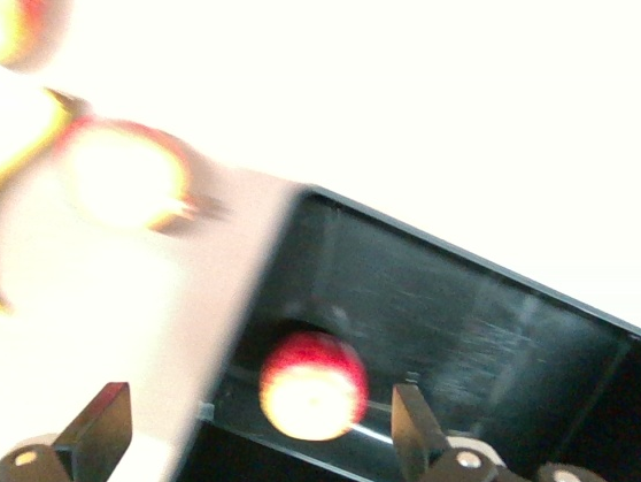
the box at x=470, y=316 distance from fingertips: 25 centimeters
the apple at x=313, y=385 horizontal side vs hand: Right
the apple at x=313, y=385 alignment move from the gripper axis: Right 3 centimeters, down 5 centimeters
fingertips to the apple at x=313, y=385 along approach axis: 14 centimeters
